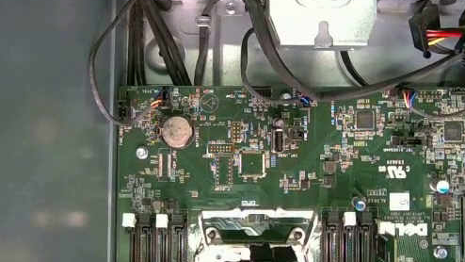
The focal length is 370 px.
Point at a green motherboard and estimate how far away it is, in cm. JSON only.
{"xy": [360, 184], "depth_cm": 24.2}
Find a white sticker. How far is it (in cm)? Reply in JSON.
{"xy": [398, 200], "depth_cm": 24.1}
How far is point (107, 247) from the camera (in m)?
0.234
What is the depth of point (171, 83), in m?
0.262
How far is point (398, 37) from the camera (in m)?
0.260
